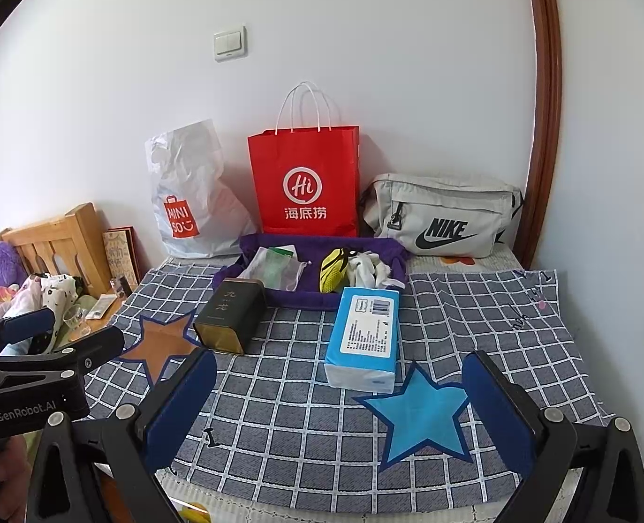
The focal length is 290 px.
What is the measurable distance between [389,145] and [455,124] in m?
0.180

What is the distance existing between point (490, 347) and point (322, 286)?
30.2 centimetres

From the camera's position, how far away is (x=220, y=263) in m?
0.652

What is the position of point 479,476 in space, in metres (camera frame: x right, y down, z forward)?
(0.177, 0.248, 0.226)

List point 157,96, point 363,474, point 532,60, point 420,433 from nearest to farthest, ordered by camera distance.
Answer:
point 363,474, point 420,433, point 532,60, point 157,96

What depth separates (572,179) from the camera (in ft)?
1.552

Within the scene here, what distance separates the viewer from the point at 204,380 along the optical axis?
9.9 centimetres

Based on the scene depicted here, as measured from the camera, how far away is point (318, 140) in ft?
1.827

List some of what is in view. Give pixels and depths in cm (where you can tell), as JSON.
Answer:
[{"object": "dark tin", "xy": [231, 314], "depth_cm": 41.4}, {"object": "blue star", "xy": [421, 417], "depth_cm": 30.8}, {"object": "purple tray", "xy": [231, 271]}, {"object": "blue tissue pack", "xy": [366, 335], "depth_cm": 37.0}, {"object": "clear mesh pouch", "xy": [273, 265]}, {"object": "yellow pouch", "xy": [333, 270], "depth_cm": 48.8}]

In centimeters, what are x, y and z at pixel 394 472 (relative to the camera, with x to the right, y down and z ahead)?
(7.7, 23.5, 25.2)

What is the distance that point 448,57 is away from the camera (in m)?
0.517

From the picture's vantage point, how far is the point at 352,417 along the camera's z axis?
32.2cm

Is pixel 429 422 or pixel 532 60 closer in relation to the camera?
pixel 429 422

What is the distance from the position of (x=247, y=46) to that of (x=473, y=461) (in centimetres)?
90.7

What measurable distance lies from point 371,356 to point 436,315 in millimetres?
184

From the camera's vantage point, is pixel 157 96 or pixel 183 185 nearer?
pixel 183 185

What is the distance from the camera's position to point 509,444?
0.062 metres

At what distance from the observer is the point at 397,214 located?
0.616 metres
